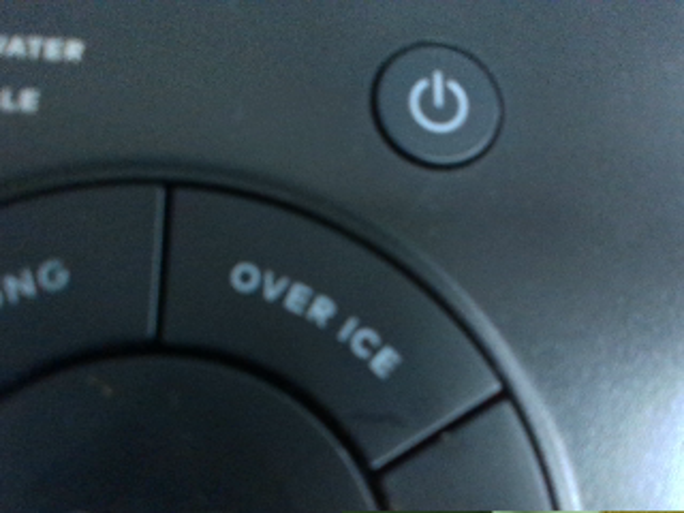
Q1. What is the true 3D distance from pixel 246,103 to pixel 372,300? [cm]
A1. roughly 2.0 centimeters

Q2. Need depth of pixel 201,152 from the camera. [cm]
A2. roughly 5.5 centimeters

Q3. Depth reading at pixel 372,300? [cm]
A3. roughly 5.4 centimeters

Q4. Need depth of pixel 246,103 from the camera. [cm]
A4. roughly 5.7 centimeters

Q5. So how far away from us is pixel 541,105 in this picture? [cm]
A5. roughly 6.3 centimeters

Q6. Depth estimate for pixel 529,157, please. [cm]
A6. roughly 6.1 centimeters

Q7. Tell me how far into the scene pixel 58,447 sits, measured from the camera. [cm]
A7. roughly 4.9 centimeters

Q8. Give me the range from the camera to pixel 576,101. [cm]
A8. roughly 6.3 centimeters

